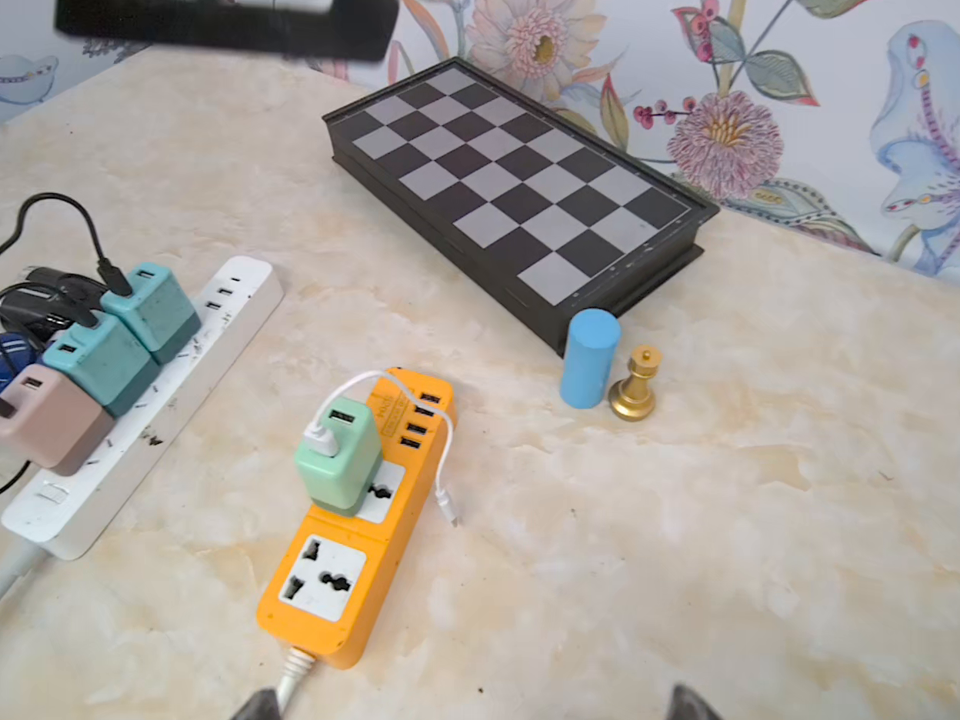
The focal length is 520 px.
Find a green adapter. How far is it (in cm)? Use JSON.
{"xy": [338, 478], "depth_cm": 24.3}
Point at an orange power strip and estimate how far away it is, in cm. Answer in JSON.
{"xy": [322, 600], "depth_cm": 25.5}
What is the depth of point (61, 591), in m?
0.29
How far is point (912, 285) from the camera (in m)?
0.39
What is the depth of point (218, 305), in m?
0.38
